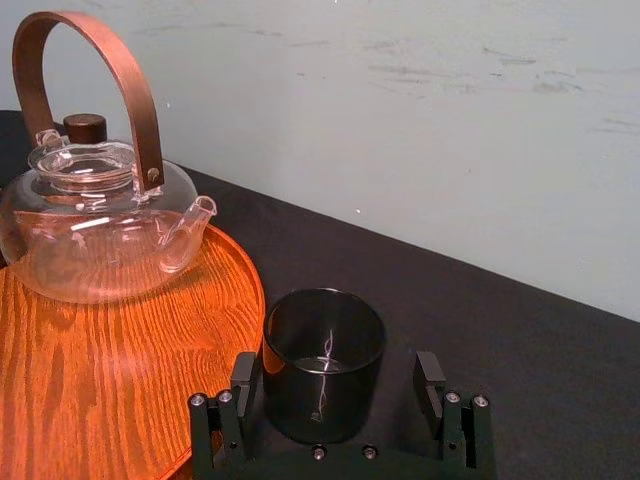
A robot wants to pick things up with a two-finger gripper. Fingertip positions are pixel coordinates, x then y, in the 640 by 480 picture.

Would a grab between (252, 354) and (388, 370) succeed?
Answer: Yes

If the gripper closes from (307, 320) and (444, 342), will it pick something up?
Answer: No

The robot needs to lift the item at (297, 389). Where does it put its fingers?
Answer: [[243, 354], [397, 374]]

